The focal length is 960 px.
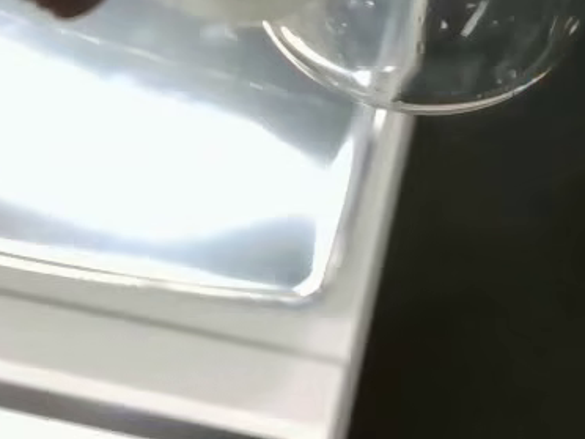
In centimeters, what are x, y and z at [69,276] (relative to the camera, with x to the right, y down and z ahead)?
(-5.6, 1.4, 24.8)

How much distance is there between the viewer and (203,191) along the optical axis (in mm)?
259

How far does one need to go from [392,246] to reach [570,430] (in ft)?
0.27

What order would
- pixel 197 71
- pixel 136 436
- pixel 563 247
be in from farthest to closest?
1. pixel 563 247
2. pixel 197 71
3. pixel 136 436

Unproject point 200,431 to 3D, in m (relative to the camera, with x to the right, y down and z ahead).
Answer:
(-0.022, 0.051, 0.237)

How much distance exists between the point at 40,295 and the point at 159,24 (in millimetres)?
89

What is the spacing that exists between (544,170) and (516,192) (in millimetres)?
16

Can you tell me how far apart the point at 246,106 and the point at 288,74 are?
0.02 metres

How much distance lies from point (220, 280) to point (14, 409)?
5.8cm

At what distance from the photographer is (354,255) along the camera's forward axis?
261 mm

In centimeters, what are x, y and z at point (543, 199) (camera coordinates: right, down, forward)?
(9.0, -0.7, 34.0)

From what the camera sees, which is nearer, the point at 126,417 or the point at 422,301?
the point at 126,417

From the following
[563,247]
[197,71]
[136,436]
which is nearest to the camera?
[136,436]

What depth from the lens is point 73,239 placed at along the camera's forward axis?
9.86 inches

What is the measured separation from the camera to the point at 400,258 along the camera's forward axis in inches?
12.76

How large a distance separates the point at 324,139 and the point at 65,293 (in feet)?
0.27

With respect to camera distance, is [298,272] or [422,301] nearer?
[298,272]

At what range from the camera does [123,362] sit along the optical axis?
246 mm

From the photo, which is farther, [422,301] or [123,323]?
[422,301]

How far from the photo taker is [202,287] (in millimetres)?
244

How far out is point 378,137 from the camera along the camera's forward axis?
274 mm

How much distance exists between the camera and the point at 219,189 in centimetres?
25.9

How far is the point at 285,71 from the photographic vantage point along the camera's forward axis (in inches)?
11.10
